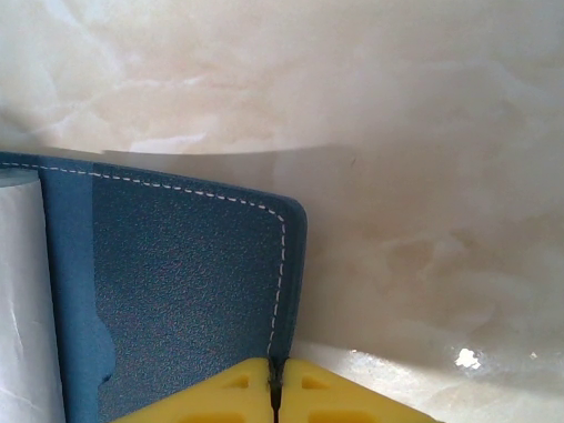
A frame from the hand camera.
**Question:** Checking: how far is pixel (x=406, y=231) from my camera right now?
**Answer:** Approximately 9.2 cm

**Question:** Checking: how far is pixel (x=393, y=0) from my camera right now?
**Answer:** Approximately 8.2 cm

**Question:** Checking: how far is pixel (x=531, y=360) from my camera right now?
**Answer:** Approximately 9.1 cm

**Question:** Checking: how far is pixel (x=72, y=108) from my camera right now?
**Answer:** Approximately 10.9 cm

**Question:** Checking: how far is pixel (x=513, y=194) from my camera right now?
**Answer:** Approximately 8.4 cm

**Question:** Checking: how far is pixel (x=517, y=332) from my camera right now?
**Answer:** Approximately 9.0 cm

